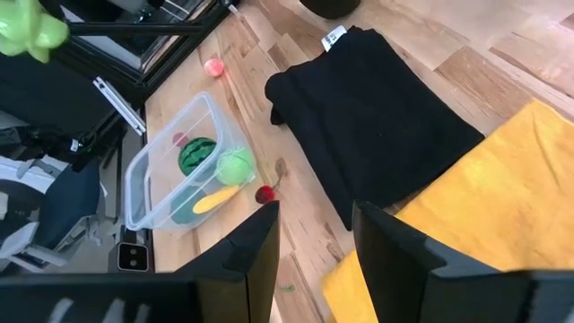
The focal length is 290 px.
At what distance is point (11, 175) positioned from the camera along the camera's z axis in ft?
5.40

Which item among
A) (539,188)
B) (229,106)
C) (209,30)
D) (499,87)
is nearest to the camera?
(539,188)

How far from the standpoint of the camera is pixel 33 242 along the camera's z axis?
4.655 feet

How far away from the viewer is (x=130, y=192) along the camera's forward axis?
1.252ft

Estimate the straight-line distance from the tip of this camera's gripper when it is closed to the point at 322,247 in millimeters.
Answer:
192

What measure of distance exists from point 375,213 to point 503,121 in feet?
0.72

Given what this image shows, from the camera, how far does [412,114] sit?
0.916ft

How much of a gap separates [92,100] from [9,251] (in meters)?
1.14

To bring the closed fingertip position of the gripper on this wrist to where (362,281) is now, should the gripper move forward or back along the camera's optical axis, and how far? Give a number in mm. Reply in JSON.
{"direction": "forward", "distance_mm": 133}

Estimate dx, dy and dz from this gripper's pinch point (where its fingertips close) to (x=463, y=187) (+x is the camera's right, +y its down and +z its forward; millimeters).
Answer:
(125, 1, 120)

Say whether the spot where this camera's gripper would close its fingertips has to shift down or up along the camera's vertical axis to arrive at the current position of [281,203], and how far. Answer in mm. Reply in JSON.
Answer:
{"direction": "down", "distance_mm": 30}

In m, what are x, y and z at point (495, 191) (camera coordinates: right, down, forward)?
(0.153, 0.022, 0.217)

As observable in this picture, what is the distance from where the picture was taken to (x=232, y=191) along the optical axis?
373 mm

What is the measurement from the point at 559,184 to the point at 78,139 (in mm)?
924

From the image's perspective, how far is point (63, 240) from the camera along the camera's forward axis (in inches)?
58.65

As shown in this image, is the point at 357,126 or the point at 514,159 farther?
the point at 357,126

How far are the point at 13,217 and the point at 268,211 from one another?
6.817ft

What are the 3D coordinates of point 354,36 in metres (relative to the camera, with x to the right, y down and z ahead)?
(0.078, -0.159, 0.366)

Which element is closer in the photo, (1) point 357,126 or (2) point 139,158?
(1) point 357,126

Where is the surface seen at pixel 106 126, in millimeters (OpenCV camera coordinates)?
(-482, -90, 747)

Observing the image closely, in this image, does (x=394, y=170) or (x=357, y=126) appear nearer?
(x=394, y=170)

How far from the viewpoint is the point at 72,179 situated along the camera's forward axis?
1.64 meters

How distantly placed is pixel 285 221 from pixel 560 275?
29.8 cm

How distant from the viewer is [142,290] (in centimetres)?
3.5

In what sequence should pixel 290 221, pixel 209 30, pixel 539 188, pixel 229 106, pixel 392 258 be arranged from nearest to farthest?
pixel 392 258
pixel 539 188
pixel 290 221
pixel 229 106
pixel 209 30

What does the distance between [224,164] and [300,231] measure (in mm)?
115

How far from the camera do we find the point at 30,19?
0.718 ft
